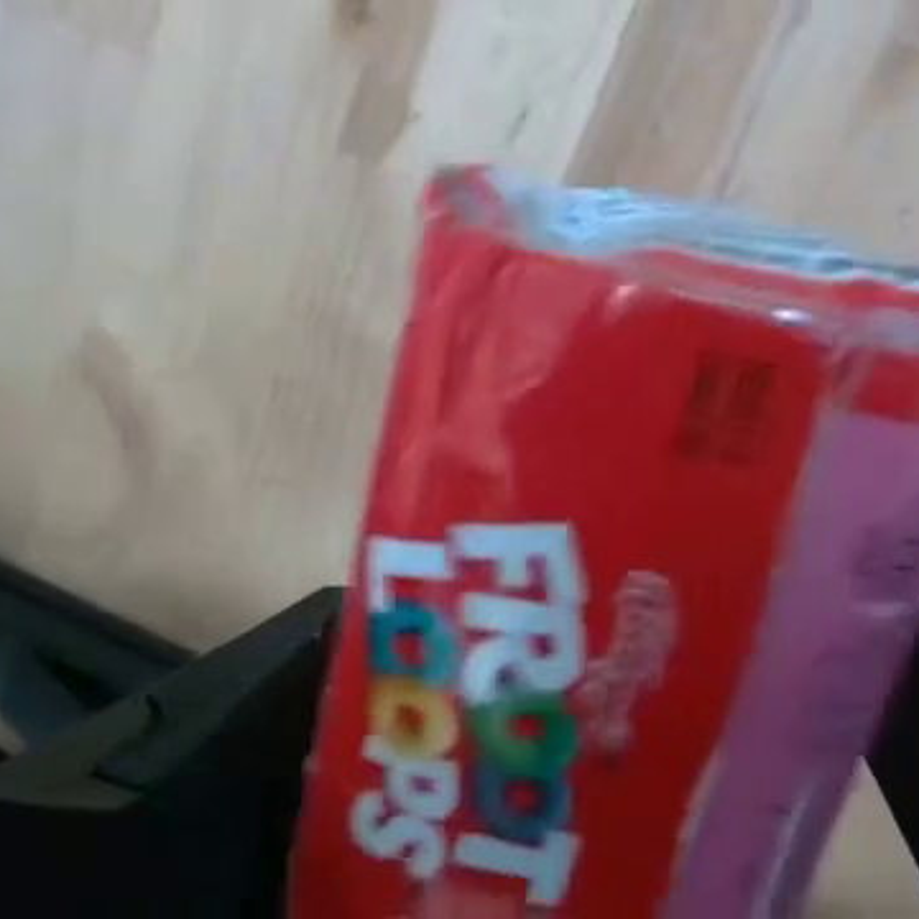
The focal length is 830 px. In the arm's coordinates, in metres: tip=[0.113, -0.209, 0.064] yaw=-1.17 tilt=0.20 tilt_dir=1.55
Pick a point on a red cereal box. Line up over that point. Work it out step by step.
Red cereal box: at (647, 552)
Where the gripper would land: (588, 612)
Offset right in the image ≈ 0.008 m
Offset up in the image ≈ 0.024 m
Image right, in the arm's axes = (cos(yaw), sin(yaw)) = (cos(-1.17), sin(-1.17)) = (0.390, -0.921)
Image up, in the arm's axes = (-sin(yaw), cos(yaw)) = (0.921, 0.390)
Move = offset right * image right + offset up * image up = 0.008 * (0.390, -0.921) + 0.024 * (0.921, 0.390) = (0.025, 0.002) m
Goal = tip + move = (0.113, -0.209) + (0.025, 0.002) = (0.138, -0.207) m
Length of the move = sqrt(0.025^2 + 0.002^2) = 0.025 m
Already lined up (within 0.02 m)? 0.025 >= 0.02, so no
